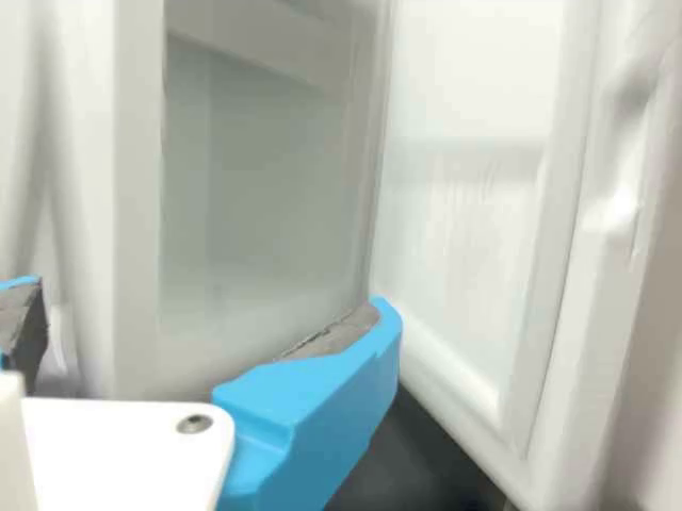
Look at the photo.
Estimate the real-world distance between the point at x=336, y=248 and the point at x=107, y=382. Answer in a sentence. A string stretched from the point at x=336, y=248 to the point at x=107, y=382 would measure 30.2 centimeters.
Depth reading at the point at x=104, y=385? Answer in a sentence. The scene depth at the point at x=104, y=385 is 31.4 centimeters.
Need depth of the point at x=336, y=248 from the camera. Answer in a sentence. Relative to the camera, the point at x=336, y=248 sits at a depth of 55.9 centimeters.
How far is the point at x=181, y=360 from where the picture was taken? Answer in a sentence. The point at x=181, y=360 lies at roughly 36.6 centimeters from the camera.
From this vantage point, how far off is the point at x=88, y=374? Answer in a sentence. From where the picture was taken, the point at x=88, y=374 is about 31.8 centimeters away.
